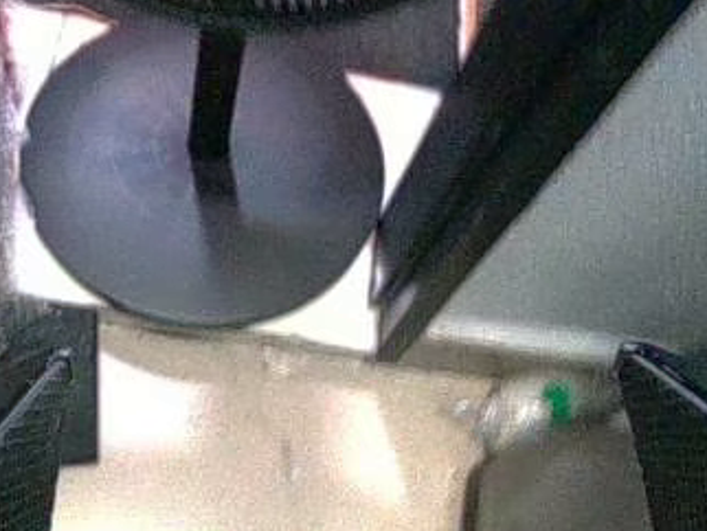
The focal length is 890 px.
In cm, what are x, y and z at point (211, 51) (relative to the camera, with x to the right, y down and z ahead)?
(-10.8, -16.2, 66.9)

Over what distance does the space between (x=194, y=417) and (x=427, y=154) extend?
0.293 m

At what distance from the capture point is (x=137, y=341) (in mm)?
763

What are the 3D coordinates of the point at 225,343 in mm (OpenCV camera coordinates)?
(-115, 69, 786)

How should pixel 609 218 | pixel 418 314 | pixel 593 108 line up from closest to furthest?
pixel 593 108 → pixel 609 218 → pixel 418 314

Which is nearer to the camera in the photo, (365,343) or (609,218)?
(609,218)

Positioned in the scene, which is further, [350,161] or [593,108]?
[350,161]

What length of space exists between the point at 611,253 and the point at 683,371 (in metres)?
0.511

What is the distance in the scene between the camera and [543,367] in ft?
2.561

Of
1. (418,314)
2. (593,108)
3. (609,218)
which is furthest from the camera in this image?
(418,314)

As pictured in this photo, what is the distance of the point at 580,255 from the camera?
60.9 cm

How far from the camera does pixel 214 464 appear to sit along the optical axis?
0.742 meters

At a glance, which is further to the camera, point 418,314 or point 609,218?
point 418,314

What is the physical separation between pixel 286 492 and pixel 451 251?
25.9 centimetres

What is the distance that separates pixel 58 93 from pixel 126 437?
1.020 ft

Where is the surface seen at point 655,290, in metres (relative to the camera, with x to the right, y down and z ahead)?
(0.206, 0.017, 0.644)

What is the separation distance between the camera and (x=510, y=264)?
62.8 cm

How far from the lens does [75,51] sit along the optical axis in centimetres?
79.7

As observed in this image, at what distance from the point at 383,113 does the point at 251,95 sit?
0.132 m

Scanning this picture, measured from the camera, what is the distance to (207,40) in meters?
0.660

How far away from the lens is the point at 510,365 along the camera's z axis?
0.787m

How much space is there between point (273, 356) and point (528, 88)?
0.369 m

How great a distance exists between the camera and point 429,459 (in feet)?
2.600
